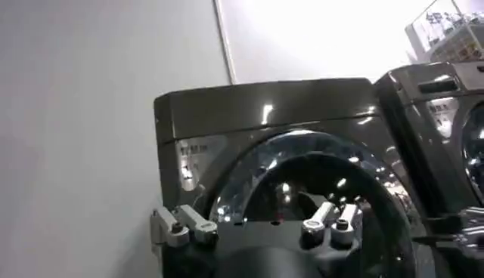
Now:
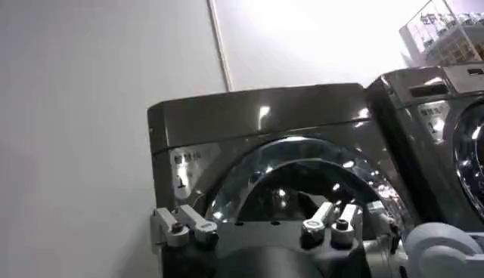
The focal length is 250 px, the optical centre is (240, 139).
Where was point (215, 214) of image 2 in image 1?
[220, 209]
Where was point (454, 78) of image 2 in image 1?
[464, 75]
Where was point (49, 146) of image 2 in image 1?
[52, 138]
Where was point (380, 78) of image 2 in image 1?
[388, 74]
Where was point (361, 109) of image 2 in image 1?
[368, 104]
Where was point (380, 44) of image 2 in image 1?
[385, 42]
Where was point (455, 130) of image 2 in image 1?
[464, 127]
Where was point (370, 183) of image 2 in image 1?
[377, 178]
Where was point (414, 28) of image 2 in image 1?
[420, 27]
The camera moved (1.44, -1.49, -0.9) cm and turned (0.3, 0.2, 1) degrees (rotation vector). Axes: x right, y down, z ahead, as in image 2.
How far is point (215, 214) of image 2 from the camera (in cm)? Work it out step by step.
Same point in image 1: (220, 209)
Lens distortion: small
Corrected for the turn = (220, 209) rotated by (-0.3, -0.2, -1) degrees = (220, 211)
Disparity in x = 220 - 215 = 5 px, too small to triangulate
Depth by eye ≈ 55.5 cm
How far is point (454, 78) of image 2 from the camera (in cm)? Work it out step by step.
Same point in image 1: (464, 75)
Lens distortion: small
Corrected for the turn = (464, 75) rotated by (-0.3, -0.2, -1) degrees = (461, 73)
Disparity in x = 461 - 454 = 7 px, too small to triangulate
Depth by eye ≈ 87.7 cm
